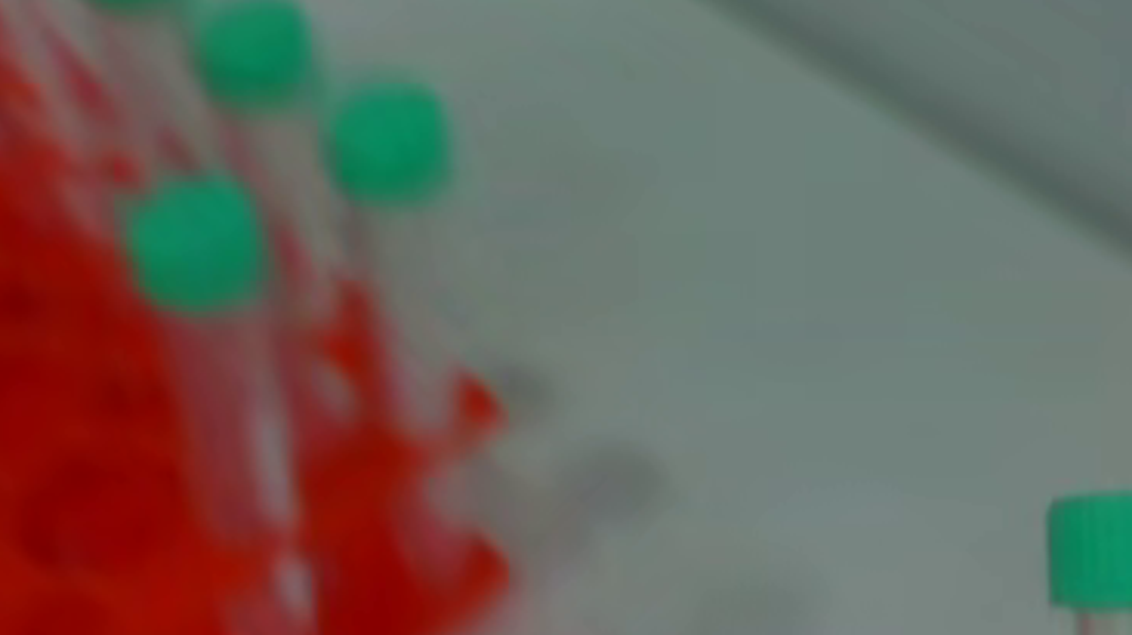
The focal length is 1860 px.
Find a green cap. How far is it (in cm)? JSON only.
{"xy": [195, 245], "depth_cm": 28.6}
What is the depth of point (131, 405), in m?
0.383
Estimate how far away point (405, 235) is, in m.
0.320
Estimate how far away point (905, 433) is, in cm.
44.3
